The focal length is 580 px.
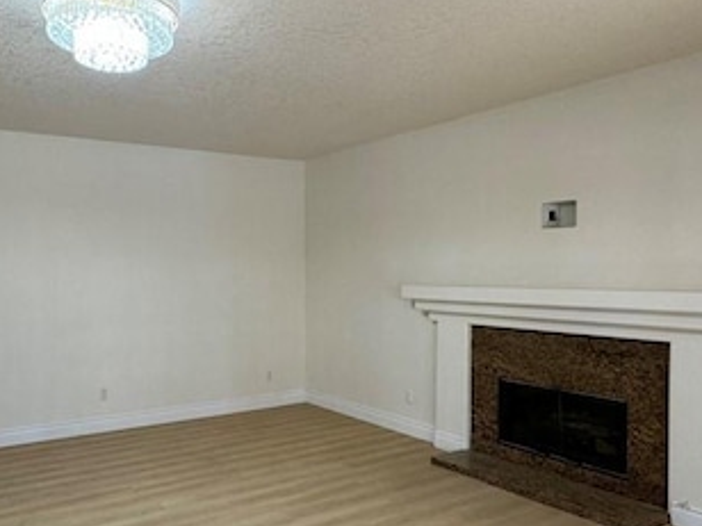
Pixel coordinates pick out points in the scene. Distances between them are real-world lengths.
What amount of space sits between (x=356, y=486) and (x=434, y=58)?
2816 mm

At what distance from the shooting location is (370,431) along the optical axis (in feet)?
18.0

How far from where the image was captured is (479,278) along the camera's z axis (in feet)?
16.2

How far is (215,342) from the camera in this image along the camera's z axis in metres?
5.84

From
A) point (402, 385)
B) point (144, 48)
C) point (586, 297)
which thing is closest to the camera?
point (144, 48)

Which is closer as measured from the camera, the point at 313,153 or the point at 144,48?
the point at 144,48

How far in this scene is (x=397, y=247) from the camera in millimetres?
5565

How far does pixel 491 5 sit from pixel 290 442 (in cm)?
364

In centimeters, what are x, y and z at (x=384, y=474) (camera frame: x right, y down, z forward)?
(19, 157, 434)

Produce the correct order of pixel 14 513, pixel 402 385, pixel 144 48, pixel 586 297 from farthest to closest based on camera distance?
pixel 402 385
pixel 586 297
pixel 14 513
pixel 144 48

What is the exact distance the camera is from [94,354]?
4977 mm

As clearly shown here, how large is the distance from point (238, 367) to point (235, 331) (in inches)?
15.4

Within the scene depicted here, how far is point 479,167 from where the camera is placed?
4.93 m

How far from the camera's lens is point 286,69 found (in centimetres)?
350

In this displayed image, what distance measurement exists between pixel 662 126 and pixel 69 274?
14.9ft

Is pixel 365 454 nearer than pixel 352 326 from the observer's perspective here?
Yes

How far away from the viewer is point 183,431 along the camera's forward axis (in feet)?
16.8

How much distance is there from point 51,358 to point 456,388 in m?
3.51

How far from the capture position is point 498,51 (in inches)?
137

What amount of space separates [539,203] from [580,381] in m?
1.28

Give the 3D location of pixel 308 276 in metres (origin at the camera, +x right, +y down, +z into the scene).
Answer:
(-0.54, 0.17, 6.56)

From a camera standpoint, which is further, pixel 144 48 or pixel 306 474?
pixel 306 474

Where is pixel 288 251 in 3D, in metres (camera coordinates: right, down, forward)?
(-0.77, -0.12, 6.46)
